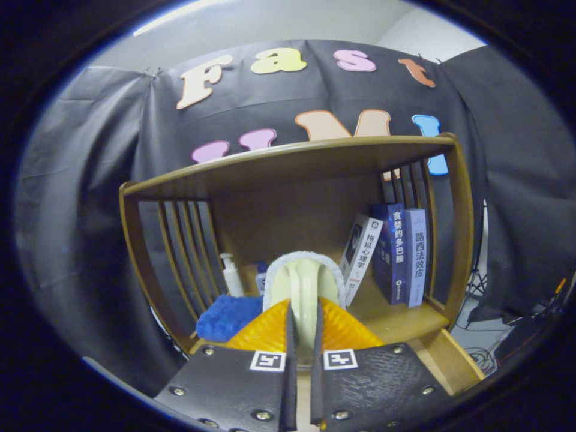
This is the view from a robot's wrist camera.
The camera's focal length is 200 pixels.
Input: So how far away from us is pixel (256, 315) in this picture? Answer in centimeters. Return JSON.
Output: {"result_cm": 35.1}
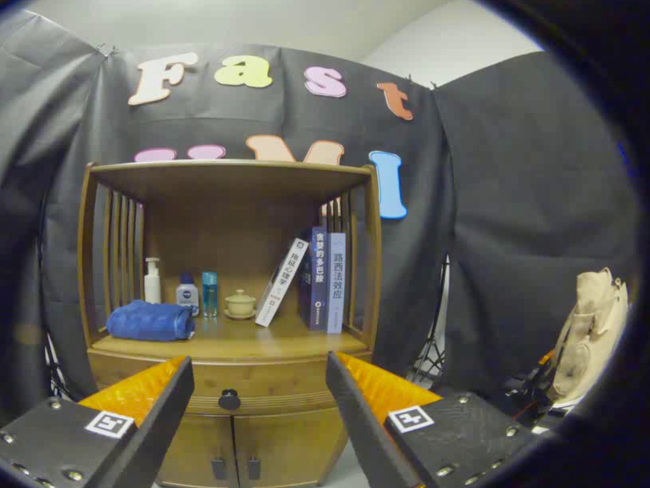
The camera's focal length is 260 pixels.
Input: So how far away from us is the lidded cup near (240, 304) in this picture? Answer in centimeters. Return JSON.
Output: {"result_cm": 62.6}
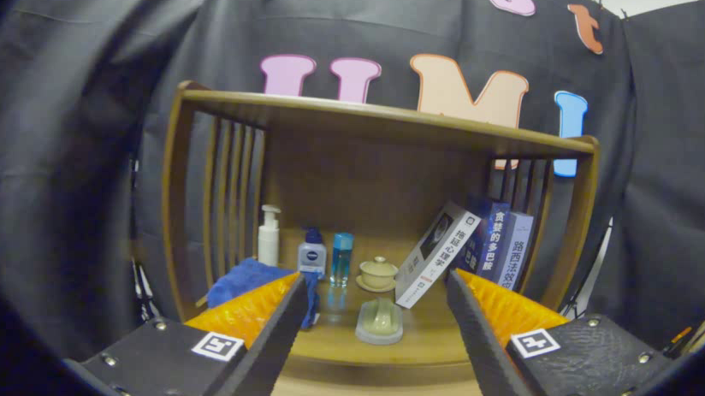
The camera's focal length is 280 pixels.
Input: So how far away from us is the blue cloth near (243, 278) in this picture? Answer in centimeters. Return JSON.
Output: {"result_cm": 45.2}
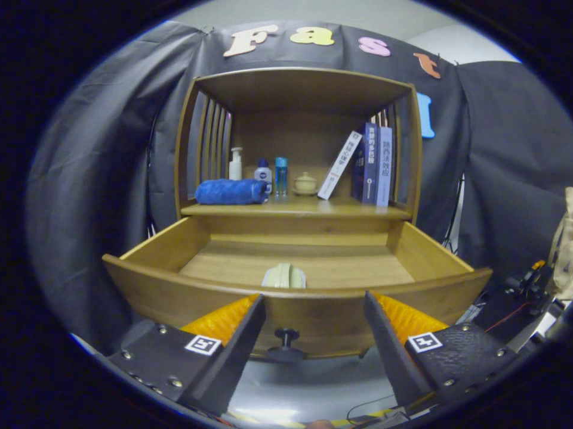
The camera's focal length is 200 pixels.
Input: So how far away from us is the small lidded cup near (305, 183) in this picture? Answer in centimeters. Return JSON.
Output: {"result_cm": 61.8}
